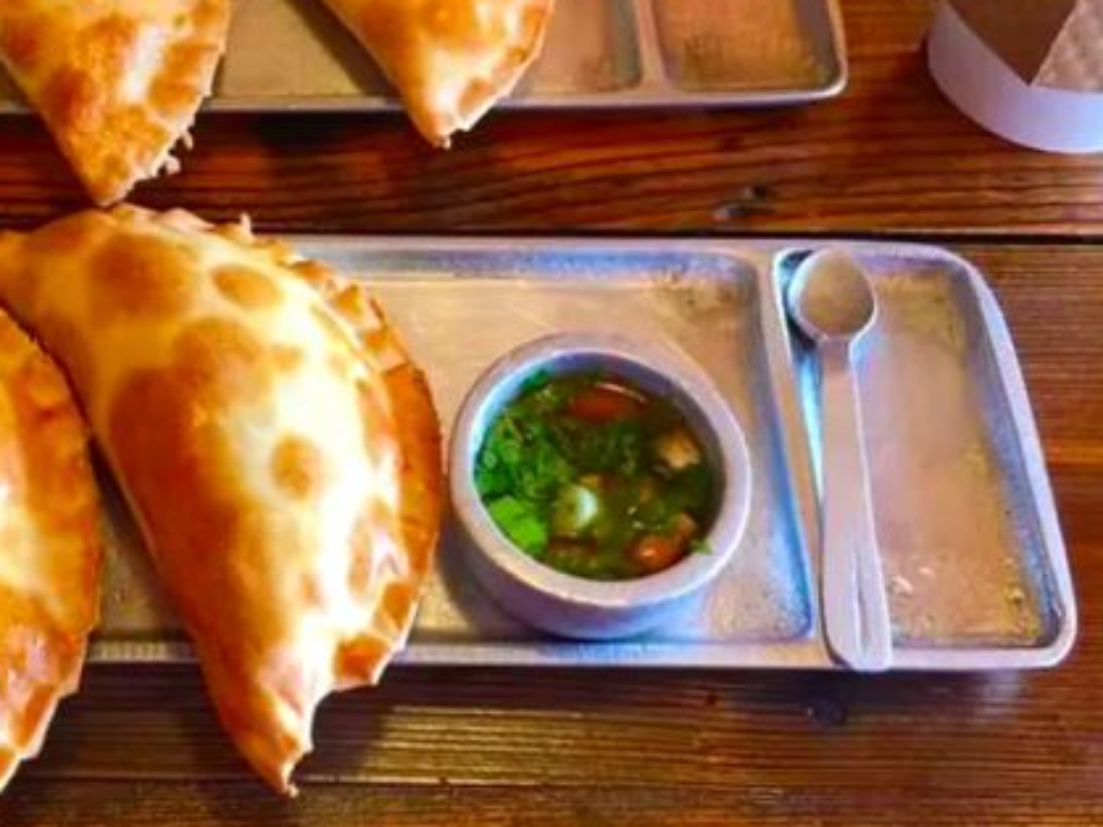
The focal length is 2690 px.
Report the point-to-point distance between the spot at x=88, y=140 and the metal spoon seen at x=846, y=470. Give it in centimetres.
19.8 cm.

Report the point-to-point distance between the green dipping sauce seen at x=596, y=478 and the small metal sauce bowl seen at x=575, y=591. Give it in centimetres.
3.5 cm.

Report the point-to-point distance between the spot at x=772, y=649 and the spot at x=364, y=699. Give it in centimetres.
8.7 cm.

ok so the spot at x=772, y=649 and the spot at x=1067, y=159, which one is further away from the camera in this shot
The spot at x=1067, y=159.

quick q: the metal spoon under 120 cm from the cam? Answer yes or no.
Yes.

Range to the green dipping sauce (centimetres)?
58.4 cm.

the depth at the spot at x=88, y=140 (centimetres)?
65.5 cm.

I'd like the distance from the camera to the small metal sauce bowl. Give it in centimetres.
55.8 cm.

